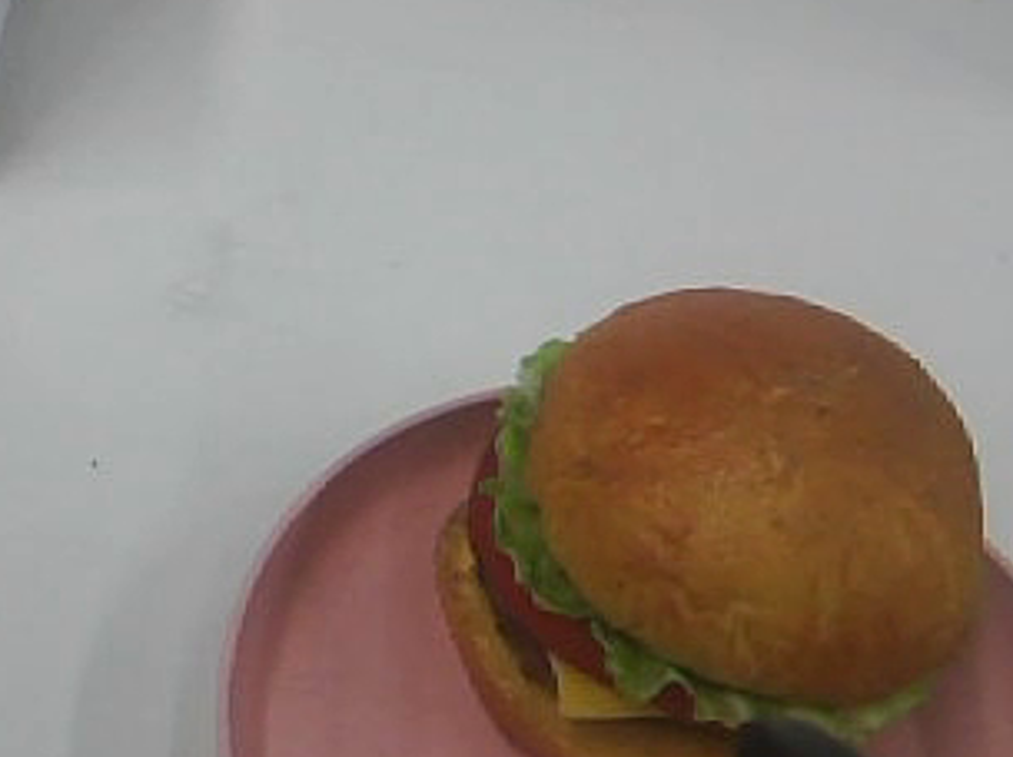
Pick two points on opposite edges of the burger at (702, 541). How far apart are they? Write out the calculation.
True span ≈ 12.2 cm
Opposite edges: (460, 657), (958, 419)
Apparent span = √((958 - 460)² + (657 - 419)²) = 552 px
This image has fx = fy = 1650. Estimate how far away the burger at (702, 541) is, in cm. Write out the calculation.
Depth = focal length × true span / apparent span = 1650 × 12.2 / 552 = 36.5 cm
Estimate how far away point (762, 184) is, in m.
0.545
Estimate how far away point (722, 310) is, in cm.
36.8
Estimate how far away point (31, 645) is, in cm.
41.6
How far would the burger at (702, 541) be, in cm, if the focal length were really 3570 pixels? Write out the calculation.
Depth = focal length × true span / apparent span = 3570 × 12.2 / 552 = 78.9 cm
